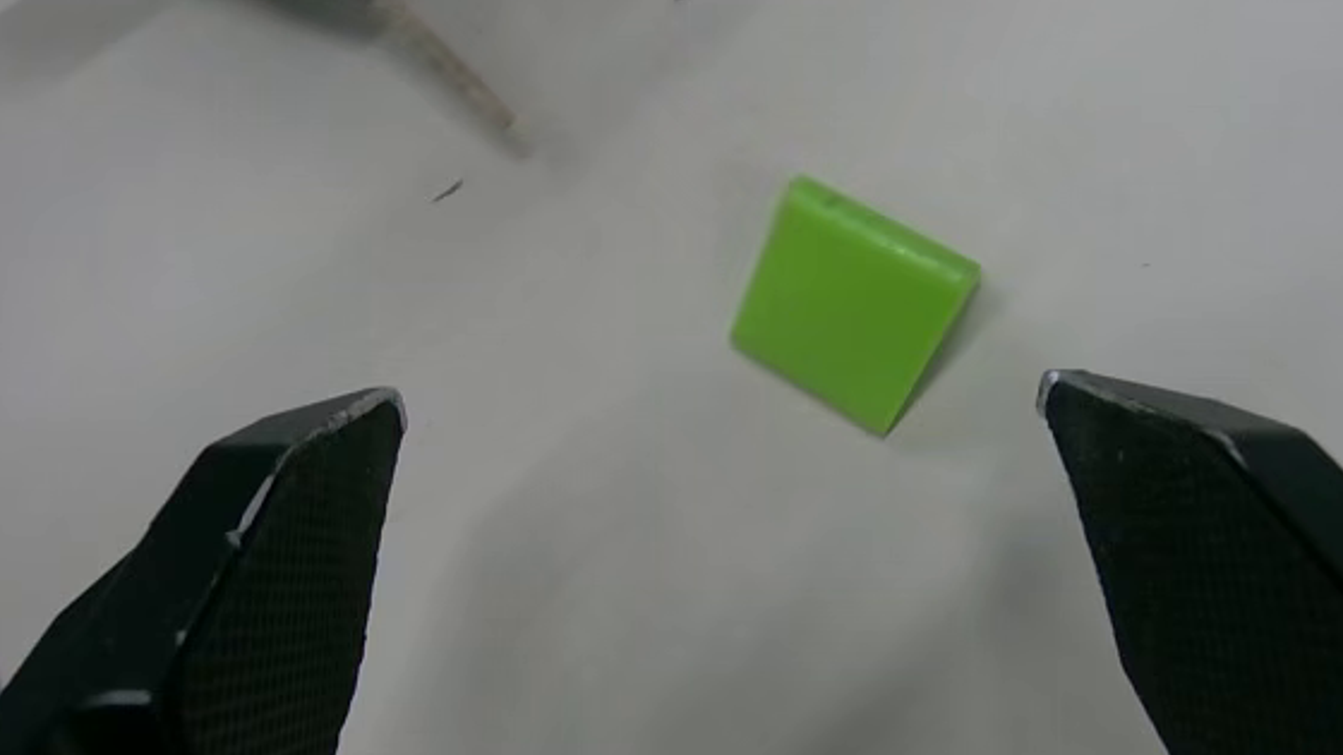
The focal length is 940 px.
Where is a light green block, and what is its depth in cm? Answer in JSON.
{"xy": [852, 303], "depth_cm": 12.9}
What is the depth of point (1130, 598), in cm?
8.5
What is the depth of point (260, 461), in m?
0.07
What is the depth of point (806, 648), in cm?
12.5
